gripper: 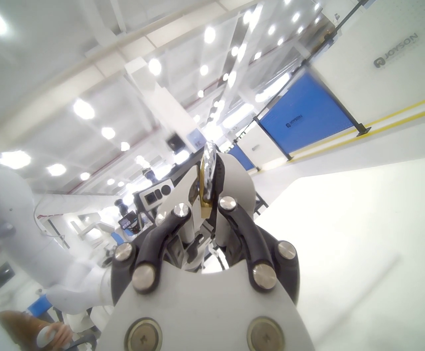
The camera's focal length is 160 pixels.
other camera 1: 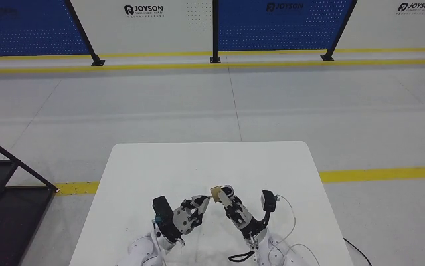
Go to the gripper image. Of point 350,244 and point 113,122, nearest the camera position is point 350,244.
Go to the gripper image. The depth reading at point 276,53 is 5.3 m.
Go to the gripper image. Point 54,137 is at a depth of 3.1 m.
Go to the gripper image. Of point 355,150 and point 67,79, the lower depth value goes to point 355,150.
